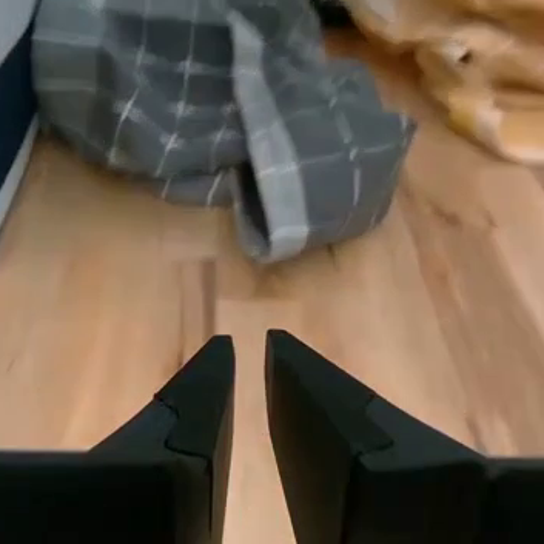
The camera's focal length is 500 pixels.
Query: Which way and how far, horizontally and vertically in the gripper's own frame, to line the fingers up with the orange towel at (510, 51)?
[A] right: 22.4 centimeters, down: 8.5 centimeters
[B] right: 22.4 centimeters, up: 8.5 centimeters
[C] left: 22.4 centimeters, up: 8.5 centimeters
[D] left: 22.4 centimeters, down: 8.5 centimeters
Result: [B]
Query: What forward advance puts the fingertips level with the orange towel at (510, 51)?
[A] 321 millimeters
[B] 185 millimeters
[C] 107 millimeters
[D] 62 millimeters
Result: [A]
